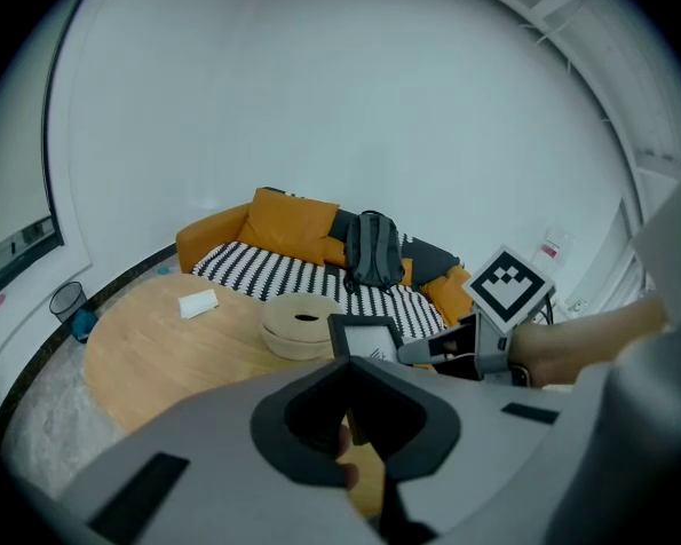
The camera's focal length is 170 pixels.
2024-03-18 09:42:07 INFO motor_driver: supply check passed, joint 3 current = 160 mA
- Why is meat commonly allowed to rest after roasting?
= Resting allows the juices to redistribute, so the meat loses less moisture when it is carved.
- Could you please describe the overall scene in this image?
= The image shows a white-walled room with an orange sofa partly covered by a black-and-white patterned fabric, on which a dark backpack rests. A light wooden table in front of it holds a round beige object with a hole in the top and a small white item. Gripper jaws occupy the foreground, and another hand-held device bearing a black-and-white marker is visible on the right.
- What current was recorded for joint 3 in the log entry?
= The recorded current for joint 3 was 160 mA.
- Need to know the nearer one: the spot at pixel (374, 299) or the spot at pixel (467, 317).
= spot at pixel (467, 317)
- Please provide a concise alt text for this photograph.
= A wide-angle view past a gripper shows a round wooden table in front of an orange sofa with a dark grey backpack on it.
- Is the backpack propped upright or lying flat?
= The backpack is propped upright.
